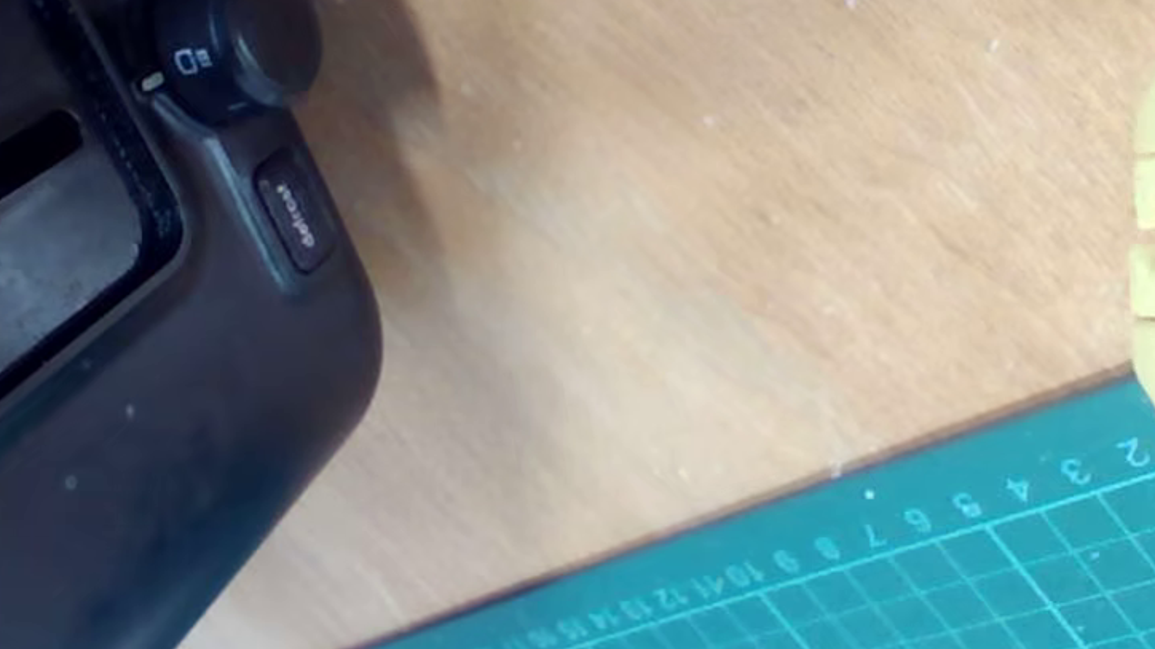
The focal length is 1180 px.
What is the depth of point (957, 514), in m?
0.313
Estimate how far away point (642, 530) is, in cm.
37.2
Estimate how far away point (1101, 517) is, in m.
0.295
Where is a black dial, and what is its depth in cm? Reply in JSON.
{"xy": [232, 5], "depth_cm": 25.3}
